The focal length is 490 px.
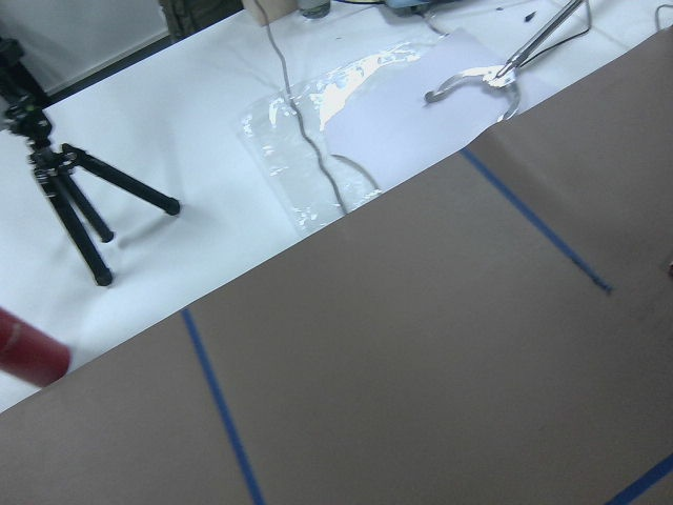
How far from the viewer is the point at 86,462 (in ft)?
1.675

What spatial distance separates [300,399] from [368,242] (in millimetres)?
200

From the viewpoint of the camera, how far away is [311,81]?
0.926 meters

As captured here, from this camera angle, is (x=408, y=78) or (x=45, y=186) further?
(x=408, y=78)

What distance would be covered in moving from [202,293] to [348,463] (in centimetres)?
35.9

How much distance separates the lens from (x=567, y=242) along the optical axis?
0.548 m

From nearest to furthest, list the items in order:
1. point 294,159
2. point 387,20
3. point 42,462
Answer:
point 42,462 < point 294,159 < point 387,20

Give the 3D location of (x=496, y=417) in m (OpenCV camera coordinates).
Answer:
(0.152, 0.154, 0.467)

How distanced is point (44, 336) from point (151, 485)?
0.301m

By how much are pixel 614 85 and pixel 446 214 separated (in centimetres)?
30.3

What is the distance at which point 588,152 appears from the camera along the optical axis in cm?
60.5

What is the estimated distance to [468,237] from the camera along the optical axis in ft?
1.879

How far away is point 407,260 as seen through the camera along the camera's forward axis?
22.43 inches

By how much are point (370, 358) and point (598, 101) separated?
456 mm

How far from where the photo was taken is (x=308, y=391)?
1.674ft

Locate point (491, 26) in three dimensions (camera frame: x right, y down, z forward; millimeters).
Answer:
(289, -428, 915)

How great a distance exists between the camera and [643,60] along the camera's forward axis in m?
0.665

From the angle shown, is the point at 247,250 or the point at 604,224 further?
the point at 247,250

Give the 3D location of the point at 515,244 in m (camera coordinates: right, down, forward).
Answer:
(0.203, -0.012, 0.557)

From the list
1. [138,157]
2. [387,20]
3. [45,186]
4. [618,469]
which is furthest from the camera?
[387,20]

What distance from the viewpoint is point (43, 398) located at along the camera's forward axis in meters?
0.558

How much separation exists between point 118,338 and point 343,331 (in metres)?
0.368

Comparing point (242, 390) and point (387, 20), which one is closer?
point (242, 390)
